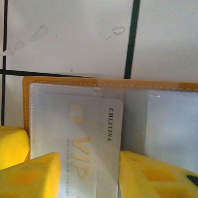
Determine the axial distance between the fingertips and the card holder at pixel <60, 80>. 0.032 metres
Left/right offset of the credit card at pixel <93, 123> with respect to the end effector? right 0.003 metres
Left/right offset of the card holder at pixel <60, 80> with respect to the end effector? left 0.018 metres
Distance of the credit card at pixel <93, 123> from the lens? 0.093 metres
